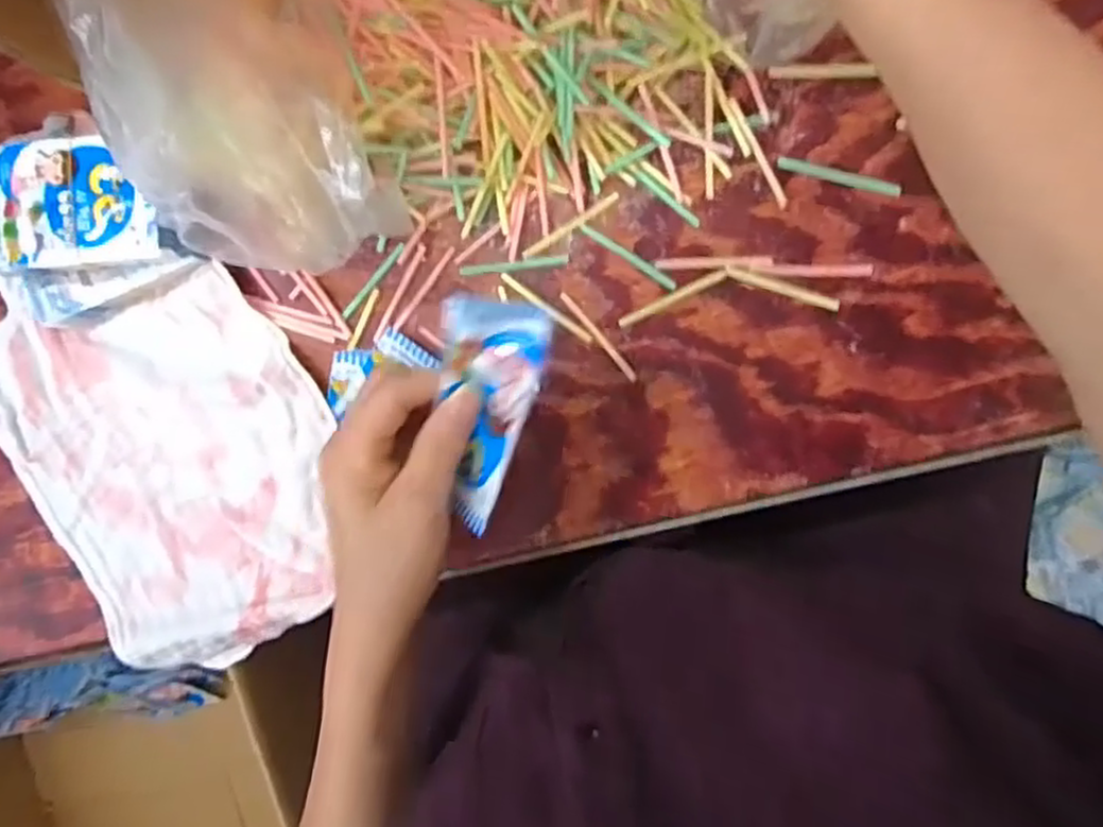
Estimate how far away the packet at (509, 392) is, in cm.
34.9
